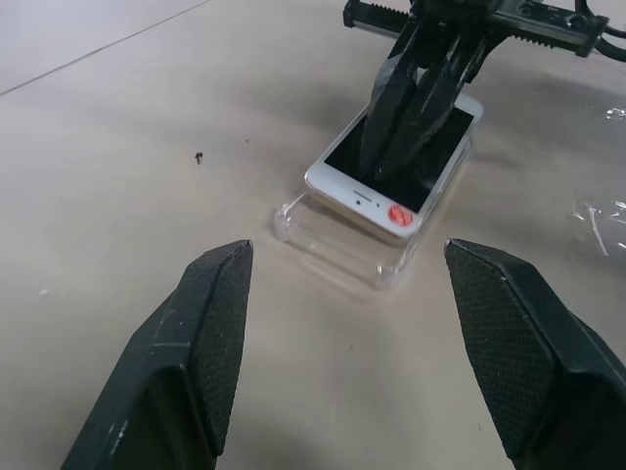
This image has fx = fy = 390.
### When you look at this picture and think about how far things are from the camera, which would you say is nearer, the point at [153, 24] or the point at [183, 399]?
the point at [183, 399]

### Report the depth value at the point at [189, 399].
approximately 2.4 inches

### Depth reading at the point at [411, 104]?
approximately 6.2 inches

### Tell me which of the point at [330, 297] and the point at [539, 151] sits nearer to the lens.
the point at [330, 297]

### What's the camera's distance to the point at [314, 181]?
approximately 6.6 inches

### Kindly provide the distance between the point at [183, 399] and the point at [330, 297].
approximately 3.5 inches

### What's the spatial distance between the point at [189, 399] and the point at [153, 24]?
approximately 11.6 inches

